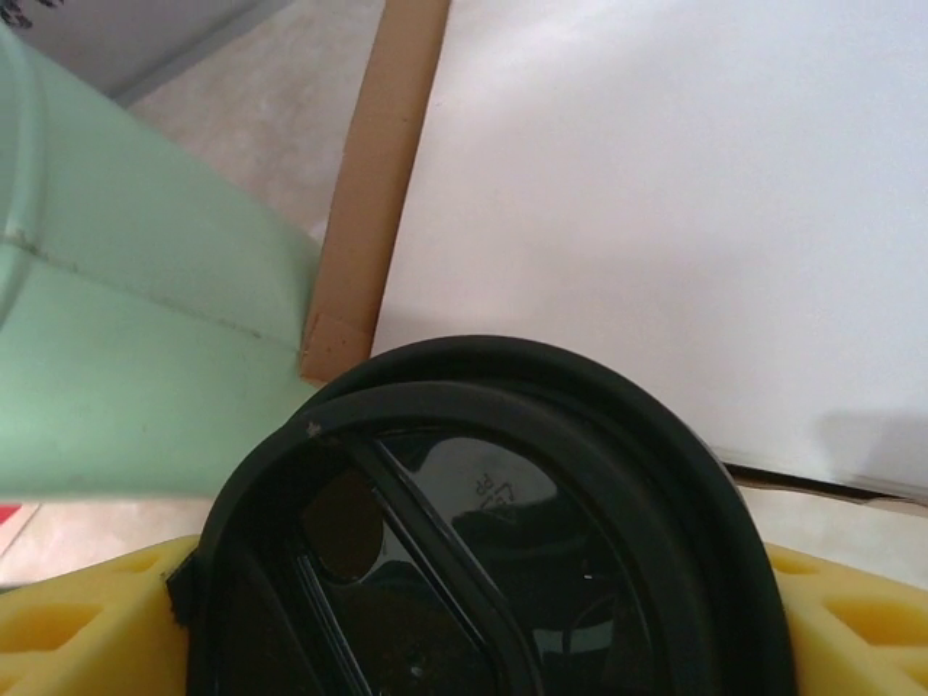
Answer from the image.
Required end-effector translation to the black lid seen at (x=479, y=537)? [cm] Reply in plain English. Roughly 0.1 centimeters to the right, 2.1 centimeters up and 1.4 centimeters back.
